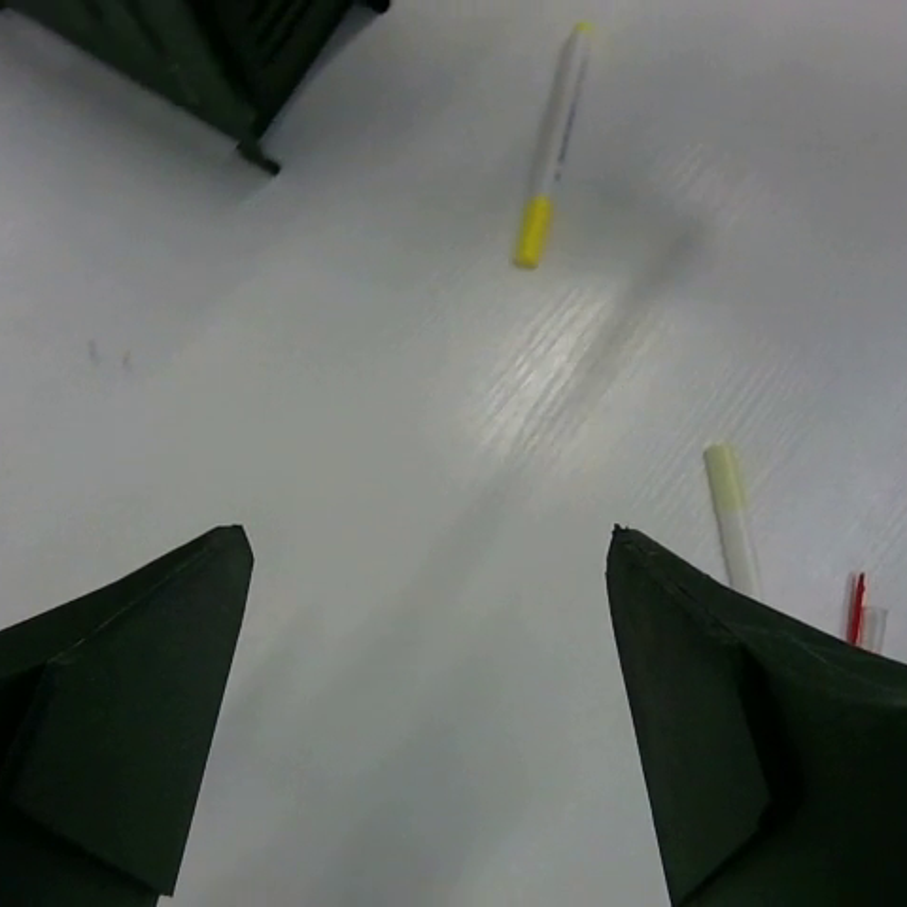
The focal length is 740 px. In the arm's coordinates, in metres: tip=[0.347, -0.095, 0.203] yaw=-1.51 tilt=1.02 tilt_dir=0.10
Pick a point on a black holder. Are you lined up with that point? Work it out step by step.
Black holder: pixel (227, 61)
Going straight down, the gripper lands at: (469, 558)
Error right in the picture ≈ -0.087 m
Error up in the picture ≈ 0.194 m
Picture right, in the arm's axes = (cos(yaw), sin(yaw)) = (cos(-1.51), sin(-1.51)) = (0.061, -0.998)
Picture up, in the arm's axes = (-sin(yaw), cos(yaw)) = (0.998, 0.061)
Move = error right × picture right + error up × picture up = -0.087 × (0.061, -0.998) + 0.194 × (0.998, 0.061) = (0.188, 0.099) m
Goal = tip + move = (0.347, -0.095) + (0.188, 0.099) = (0.535, 0.004) m
Length of the move = √(0.188² + 0.099²) = 0.212 m
Lined up (within 0.02 m)? 0.212 ≥ 0.02, so no
